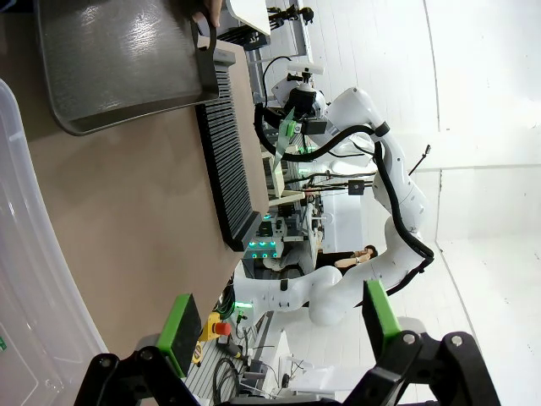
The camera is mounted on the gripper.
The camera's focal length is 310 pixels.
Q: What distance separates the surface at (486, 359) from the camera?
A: About 2.35 meters
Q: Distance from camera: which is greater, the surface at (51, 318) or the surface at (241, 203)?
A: The surface at (241, 203)
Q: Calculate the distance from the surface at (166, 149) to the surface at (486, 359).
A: About 3.48 meters
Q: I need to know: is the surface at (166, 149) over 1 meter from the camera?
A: No
